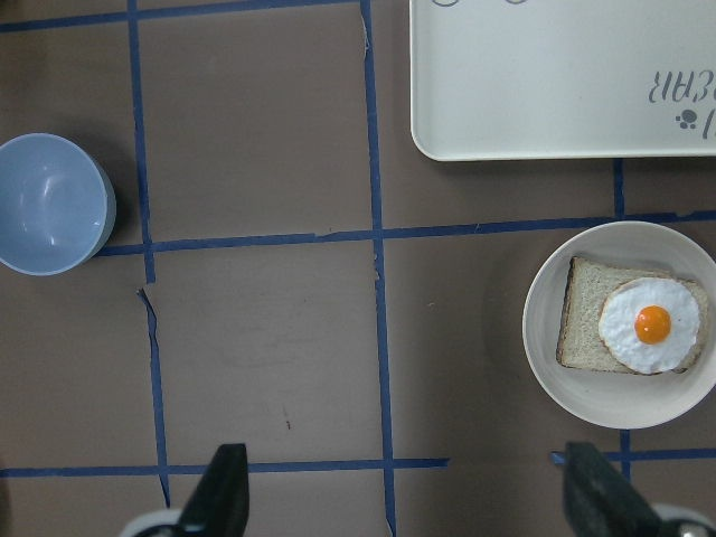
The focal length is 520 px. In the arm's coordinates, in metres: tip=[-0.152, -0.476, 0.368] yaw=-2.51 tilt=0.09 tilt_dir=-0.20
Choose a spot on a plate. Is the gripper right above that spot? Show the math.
Plate: pixel (610, 399)
Where the gripper would land: (395, 311)
Gap right in the image ~ 0.212 m
Gap up in the image ~ -0.086 m
Image right, in the arm's axes = (cos(yaw), sin(yaw)) = (cos(-2.51), sin(-2.51)) = (-0.807, -0.590)
Image up, in the arm's axes = (-sin(yaw), cos(yaw)) = (0.590, -0.807)
Move = gap right * image right + gap up * image up = 0.212 * (-0.807, -0.590) + (-0.086) * (0.590, -0.807) = (-0.222, -0.056) m
Goal = tip + move = (-0.152, -0.476) + (-0.222, -0.056) = (-0.374, -0.532) m
Distance to move = sqrt((-0.222)**2 + (-0.056)**2) = 0.229 m
Lined up (within 0.02 m)? 0.229 >= 0.02, so no
